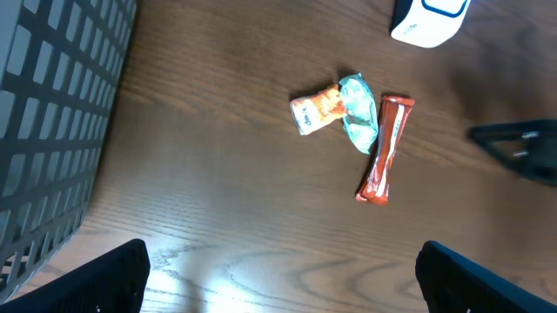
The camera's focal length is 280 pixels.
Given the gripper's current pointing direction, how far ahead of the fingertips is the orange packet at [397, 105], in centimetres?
36.5 cm.
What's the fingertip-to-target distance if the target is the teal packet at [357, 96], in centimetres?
34.5 cm.
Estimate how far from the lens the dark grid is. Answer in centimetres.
20.6 cm.
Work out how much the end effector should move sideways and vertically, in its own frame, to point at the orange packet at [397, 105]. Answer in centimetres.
18.4 cm right; 5.1 cm down.
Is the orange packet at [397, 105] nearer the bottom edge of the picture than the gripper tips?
No.
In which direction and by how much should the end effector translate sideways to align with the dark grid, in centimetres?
16.9 cm left.
